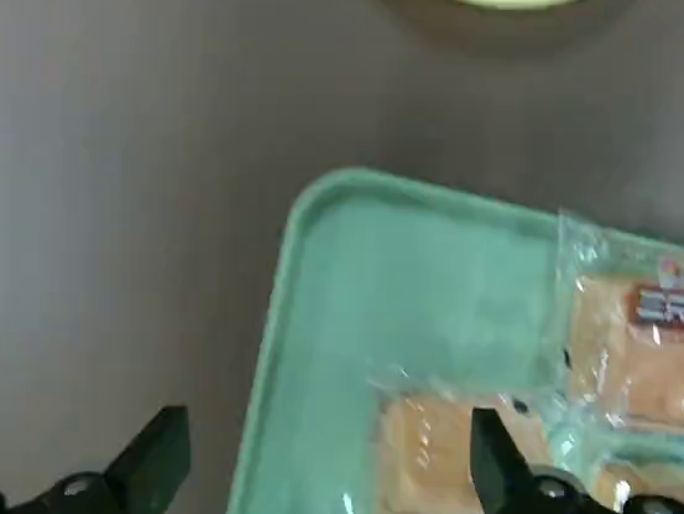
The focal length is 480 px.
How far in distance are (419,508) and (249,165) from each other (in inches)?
6.78

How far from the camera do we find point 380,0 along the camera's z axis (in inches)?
9.05

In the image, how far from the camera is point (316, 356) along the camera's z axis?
25.1 centimetres

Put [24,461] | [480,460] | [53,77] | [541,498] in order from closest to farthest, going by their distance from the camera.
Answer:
[541,498]
[480,460]
[53,77]
[24,461]

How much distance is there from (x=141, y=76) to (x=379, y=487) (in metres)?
0.222

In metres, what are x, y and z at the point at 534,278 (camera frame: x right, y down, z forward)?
(0.104, 0.011, 0.255)

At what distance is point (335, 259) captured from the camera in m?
0.244

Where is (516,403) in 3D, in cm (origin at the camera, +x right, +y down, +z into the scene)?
(7.8, 6.6, 21.2)

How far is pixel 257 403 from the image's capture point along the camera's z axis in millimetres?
250

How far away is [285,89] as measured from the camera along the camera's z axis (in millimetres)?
232

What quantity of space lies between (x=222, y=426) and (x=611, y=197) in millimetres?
242

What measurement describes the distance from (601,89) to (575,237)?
7.8 cm

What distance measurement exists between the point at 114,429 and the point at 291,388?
0.094m

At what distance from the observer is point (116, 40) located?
223 mm

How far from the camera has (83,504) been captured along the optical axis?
3.62 inches

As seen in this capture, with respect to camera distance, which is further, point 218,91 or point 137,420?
point 137,420

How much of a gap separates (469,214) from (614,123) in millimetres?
92

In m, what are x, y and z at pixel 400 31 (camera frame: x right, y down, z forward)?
(0.028, -0.110, 0.233)

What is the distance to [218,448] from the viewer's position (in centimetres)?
25.7

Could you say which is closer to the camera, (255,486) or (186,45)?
(186,45)

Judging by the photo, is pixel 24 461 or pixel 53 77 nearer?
pixel 53 77

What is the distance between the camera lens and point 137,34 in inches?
8.80

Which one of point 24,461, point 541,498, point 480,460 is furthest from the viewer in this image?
point 24,461
